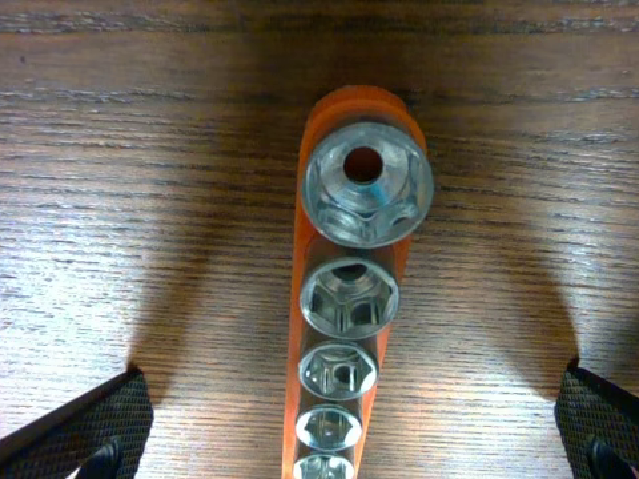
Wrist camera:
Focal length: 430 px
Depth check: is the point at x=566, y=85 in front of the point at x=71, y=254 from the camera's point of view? yes
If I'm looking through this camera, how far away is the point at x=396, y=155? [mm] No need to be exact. 54 millimeters
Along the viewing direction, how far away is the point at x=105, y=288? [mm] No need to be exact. 89 millimeters
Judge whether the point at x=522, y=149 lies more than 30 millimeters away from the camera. yes
